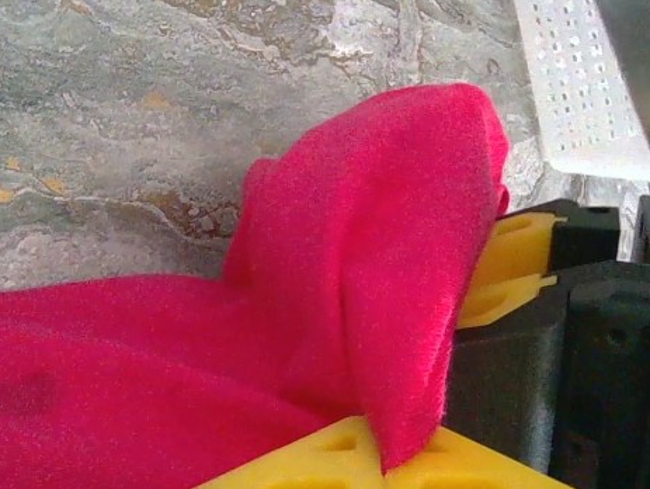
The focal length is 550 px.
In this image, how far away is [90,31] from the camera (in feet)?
0.649

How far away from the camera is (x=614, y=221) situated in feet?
0.452

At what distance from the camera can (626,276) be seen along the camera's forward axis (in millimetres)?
99

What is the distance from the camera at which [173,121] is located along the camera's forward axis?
0.704 ft

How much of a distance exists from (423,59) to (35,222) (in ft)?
0.720

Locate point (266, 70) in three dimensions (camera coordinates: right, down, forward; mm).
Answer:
(-25, -76, 243)

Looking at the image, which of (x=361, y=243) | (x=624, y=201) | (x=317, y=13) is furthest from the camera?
(x=624, y=201)

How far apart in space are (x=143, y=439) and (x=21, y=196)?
85 mm

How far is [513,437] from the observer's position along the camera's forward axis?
3.75 inches

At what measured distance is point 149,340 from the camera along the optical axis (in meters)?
0.182

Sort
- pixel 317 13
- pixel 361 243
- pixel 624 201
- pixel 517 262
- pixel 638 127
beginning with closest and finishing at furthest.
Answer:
pixel 361 243 → pixel 517 262 → pixel 317 13 → pixel 638 127 → pixel 624 201

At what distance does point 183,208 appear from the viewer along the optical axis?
0.703 feet

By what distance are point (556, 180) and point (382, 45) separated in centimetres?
18.8

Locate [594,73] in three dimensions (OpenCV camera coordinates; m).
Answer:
(0.166, -0.105, 0.325)

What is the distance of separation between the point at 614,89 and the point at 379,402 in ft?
1.012

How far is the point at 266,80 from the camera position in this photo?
0.795 feet

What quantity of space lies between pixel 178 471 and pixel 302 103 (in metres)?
0.162

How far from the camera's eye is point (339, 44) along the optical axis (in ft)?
0.890

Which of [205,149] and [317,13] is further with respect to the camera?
[317,13]

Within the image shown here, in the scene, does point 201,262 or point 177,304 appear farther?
point 201,262

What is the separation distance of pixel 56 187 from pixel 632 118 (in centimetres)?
29.9

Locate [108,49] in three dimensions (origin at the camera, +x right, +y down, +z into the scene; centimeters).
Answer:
(-7.6, -6.9, 20.2)

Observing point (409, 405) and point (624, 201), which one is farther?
point (624, 201)
